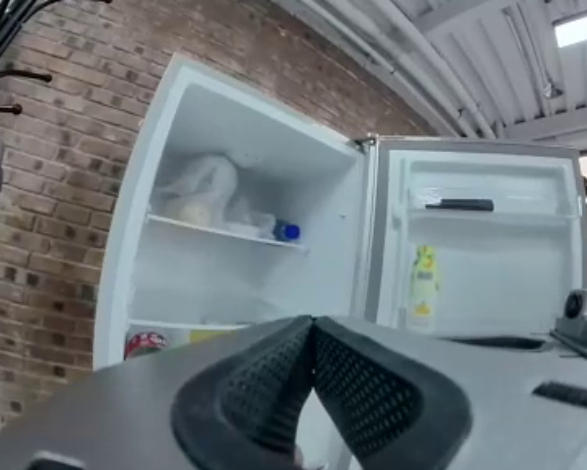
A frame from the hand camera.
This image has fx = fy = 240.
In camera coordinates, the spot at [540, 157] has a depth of 356 mm.
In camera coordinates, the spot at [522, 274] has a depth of 354 mm.
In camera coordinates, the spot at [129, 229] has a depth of 320 mm.
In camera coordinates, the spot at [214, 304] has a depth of 810 mm.
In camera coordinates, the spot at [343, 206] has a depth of 595 mm.
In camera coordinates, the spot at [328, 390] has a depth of 100 mm.
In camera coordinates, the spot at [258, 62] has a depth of 1007 mm.
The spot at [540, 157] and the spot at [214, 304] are 980 mm apart.
